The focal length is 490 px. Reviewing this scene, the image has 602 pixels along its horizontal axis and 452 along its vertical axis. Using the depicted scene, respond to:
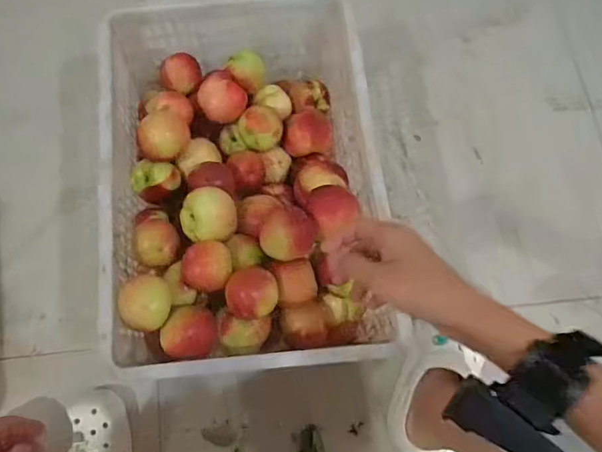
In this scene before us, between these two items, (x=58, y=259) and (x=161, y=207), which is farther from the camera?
(x=58, y=259)

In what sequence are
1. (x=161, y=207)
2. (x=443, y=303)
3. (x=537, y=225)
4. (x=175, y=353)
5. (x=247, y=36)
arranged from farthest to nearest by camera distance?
1. (x=537, y=225)
2. (x=247, y=36)
3. (x=161, y=207)
4. (x=175, y=353)
5. (x=443, y=303)

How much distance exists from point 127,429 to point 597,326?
2.457 ft

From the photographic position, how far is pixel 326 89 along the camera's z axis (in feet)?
2.53

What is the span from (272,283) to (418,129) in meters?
0.46

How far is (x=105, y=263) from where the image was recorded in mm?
537

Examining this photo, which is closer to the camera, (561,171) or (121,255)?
(121,255)

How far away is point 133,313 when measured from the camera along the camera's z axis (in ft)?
1.75

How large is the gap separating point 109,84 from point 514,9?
0.83 meters

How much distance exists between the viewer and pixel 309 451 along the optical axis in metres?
0.76

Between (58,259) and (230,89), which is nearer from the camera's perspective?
(230,89)

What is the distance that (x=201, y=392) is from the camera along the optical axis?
0.76 metres

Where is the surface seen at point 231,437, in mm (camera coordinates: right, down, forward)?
(-107, 318, 756)

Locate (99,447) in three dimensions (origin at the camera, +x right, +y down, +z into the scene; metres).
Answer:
(-0.279, 0.304, 0.671)

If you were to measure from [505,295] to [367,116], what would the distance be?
15.77 inches

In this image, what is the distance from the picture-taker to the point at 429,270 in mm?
381

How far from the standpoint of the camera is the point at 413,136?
88.3 centimetres

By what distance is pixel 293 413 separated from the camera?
0.77 metres

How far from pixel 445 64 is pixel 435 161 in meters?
0.20

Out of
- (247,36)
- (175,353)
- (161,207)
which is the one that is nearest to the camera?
(175,353)

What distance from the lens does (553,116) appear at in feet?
2.97

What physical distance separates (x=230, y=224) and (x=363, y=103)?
22.3 centimetres

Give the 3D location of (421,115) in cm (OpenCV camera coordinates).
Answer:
(20.8, -19.5, 88.1)
